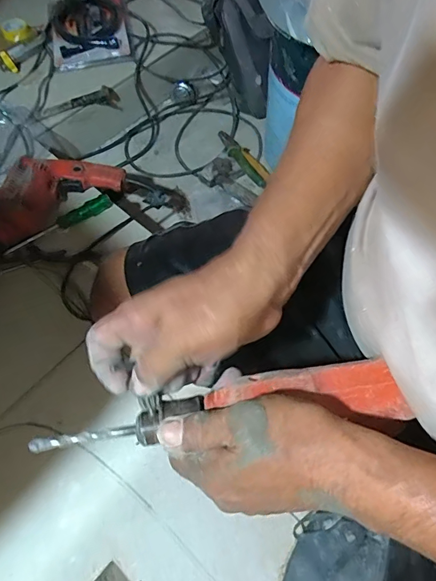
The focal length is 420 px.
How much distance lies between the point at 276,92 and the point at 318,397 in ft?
2.159

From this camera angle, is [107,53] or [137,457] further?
[107,53]

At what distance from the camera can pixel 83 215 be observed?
722mm

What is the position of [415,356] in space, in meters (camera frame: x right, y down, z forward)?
(0.110, 0.036, 0.236)

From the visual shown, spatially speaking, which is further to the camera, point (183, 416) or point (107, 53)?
point (107, 53)

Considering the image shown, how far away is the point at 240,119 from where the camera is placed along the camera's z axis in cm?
101.7

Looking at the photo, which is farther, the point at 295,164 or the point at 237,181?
the point at 237,181

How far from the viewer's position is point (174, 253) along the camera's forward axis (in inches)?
19.50

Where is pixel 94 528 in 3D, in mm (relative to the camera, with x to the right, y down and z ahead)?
(-144, 278, 529)

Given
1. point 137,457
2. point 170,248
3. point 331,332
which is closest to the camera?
point 331,332

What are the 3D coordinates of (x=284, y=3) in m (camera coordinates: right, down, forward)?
(0.093, -0.401, 0.555)

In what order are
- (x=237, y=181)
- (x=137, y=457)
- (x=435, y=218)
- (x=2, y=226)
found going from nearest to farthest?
(x=435, y=218) < (x=137, y=457) < (x=2, y=226) < (x=237, y=181)

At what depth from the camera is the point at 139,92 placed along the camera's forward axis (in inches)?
37.09

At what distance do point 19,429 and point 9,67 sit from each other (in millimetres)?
760

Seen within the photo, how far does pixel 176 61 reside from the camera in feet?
3.184

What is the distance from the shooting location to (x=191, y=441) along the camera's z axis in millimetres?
281

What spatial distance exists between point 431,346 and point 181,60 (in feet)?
3.196

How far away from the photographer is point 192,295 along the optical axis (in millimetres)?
272

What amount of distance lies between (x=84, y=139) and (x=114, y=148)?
6.9 centimetres

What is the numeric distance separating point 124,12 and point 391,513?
1117 millimetres

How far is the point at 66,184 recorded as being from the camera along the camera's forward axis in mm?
723

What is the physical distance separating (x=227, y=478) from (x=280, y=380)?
2.95 inches

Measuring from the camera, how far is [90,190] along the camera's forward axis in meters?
0.749
